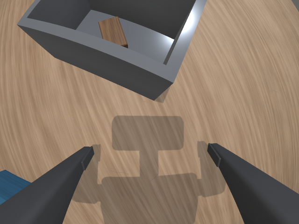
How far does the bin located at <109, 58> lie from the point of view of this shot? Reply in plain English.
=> That's 7.9 centimetres.
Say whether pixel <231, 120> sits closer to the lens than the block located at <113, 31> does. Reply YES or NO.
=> NO
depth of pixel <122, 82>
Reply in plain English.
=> Close to 12.7 centimetres.
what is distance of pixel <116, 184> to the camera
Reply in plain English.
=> About 13.9 centimetres from the camera.
